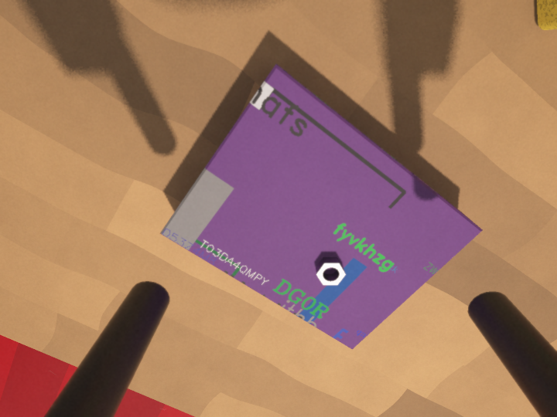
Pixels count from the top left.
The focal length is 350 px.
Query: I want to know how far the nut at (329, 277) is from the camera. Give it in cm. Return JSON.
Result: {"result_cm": 13.9}
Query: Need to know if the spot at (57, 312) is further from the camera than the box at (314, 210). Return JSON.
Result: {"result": true}
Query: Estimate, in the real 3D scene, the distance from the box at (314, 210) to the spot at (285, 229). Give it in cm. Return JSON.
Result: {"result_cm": 1.3}
